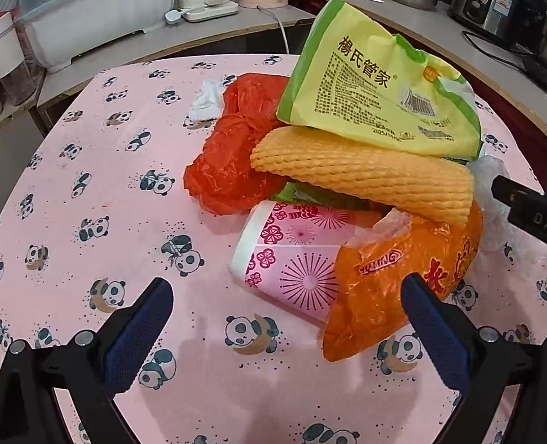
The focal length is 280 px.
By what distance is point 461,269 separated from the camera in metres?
0.151

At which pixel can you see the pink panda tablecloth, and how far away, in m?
(110, 218), 0.223 m

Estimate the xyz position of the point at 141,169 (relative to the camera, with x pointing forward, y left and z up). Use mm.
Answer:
(253, 131, 49)

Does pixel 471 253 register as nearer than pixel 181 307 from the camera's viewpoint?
Yes

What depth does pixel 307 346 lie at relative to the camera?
0.558 feet

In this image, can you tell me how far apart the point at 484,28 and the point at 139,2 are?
2.909 feet

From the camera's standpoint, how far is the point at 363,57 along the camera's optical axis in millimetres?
158

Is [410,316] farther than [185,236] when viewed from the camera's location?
No

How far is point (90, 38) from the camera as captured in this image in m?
0.434

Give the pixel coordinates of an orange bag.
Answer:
(402,273)

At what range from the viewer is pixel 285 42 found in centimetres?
54.9

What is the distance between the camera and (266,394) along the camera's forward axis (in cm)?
15.3

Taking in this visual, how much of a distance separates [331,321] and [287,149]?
10.3 cm

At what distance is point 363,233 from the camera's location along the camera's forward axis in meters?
0.130

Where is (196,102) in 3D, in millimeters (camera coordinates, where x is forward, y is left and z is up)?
(299, 92, 137)

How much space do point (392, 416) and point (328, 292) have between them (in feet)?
0.333

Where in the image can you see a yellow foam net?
(361,172)

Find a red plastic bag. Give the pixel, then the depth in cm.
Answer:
(234, 159), 17.3 cm

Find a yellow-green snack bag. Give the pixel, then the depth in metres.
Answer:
(380,90), 0.168 metres

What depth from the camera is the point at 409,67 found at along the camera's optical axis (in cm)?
16.9

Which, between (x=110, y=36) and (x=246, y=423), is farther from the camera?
(x=110, y=36)

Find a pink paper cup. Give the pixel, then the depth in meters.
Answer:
(293,259), 0.163 meters

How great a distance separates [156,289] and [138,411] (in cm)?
12.1
